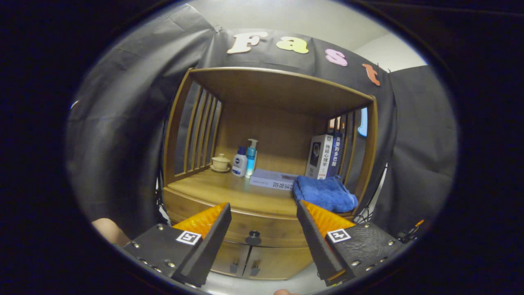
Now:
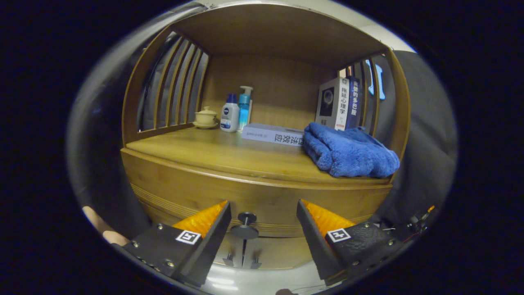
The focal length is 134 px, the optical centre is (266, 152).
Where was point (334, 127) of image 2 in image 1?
[317, 176]
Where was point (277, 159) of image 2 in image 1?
[273, 202]
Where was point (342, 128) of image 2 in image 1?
[323, 177]
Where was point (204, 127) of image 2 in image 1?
[219, 171]
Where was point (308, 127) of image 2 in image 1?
[296, 179]
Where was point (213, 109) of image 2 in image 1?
[226, 156]
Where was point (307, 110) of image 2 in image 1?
[301, 157]
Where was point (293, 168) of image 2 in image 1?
[282, 209]
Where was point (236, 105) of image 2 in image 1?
[245, 156]
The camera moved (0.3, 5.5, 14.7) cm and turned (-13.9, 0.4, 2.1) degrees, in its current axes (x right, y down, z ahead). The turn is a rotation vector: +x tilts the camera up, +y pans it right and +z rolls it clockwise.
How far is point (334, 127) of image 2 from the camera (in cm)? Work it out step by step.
Match in image 1: (317, 176)
Lens distortion: too large to triangulate
Depth by eye ≈ 32.3 cm
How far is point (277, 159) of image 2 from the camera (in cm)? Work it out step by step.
Match in image 1: (273, 202)
Lens distortion: too large to triangulate
Depth by eye ≈ 21.9 cm
